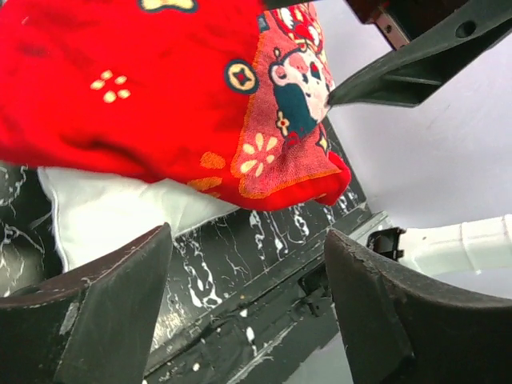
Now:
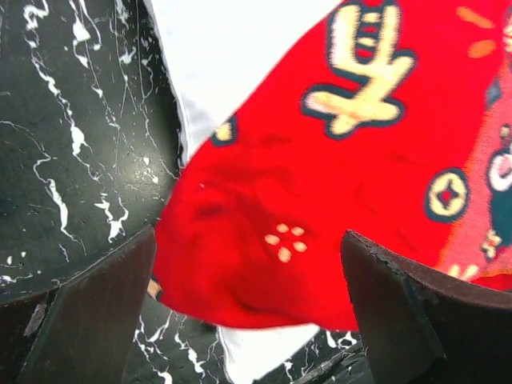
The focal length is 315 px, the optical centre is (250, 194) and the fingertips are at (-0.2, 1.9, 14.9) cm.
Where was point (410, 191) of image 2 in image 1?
[212, 66]
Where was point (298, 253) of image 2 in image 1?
[122, 97]
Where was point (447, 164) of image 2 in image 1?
[238, 56]
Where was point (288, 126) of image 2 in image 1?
out of view
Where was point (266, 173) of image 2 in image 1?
[84, 24]
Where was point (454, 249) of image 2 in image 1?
[255, 118]
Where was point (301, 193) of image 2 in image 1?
[119, 47]
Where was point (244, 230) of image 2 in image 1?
[68, 72]
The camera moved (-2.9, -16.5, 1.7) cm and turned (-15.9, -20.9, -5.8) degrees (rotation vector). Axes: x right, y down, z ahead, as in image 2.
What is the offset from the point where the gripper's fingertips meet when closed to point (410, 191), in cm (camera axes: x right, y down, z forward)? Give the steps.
Same point in image 1: (212, 66)
Lens distortion: small
Without the rotation = (212, 66) rotated by (15.9, 20.9, 5.8) degrees = (355, -58)
Disparity in y = -58 - 191 = -249 px
Pixels from centre = -58 - 194 = -252 px
Depth = (focal length × move down - pixels from centre × move ahead) / disparity = (315 × (-16.5) - (-252) × 1.7) / (-249) = (-5197.5 - (-428.4)) / (-249) = -4769.1 / (-249) = 19.2 cm
Right of the camera = (x - centre x) × depth / focal length = (410 - 250) × 19.2 / 315 = 9.8 cm
Down from the camera = (y - centre y) × depth / focal length = (191 - 194) × 19.2 / 315 = -0.2 cm
From the fingertips = (right, down, depth) - fingertips = (9.8, -0.2, 19.2) - (-0.2, 1.9, 14.9) = (10.0, -2.1, 4.3) cm
Is that point where the fingertips would close? no
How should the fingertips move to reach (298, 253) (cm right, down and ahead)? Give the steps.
Same point in image 1: (122, 97)
Lens distortion: small
Without the rotation = (122, 97) rotated by (15.9, 20.9, 5.8) degrees = (251, -7)
Disparity in y = -7 - 253 = -260 px
Pixels from centre = -7 - 194 = -201 px
Depth = (focal length × move down - pixels from centre × move ahead) / disparity = (315 × (-16.5) - (-201) × 1.7) / (-260) = (-5197.5 - (-341.7)) / (-260) = -4855.8 / (-260) = 18.7 cm
Right of the camera = (x - centre x) × depth / focal length = (298 - 250) × 18.7 / 315 = 2.8 cm
Down from the camera = (y - centre y) × depth / focal length = (253 - 194) × 18.7 / 315 = 3.5 cm
From the fingertips = (right, down, depth) - fingertips = (2.8, 3.5, 18.7) - (-0.2, 1.9, 14.9) = (3.0, 1.6, 3.8) cm
Is that point where the fingertips would close? no
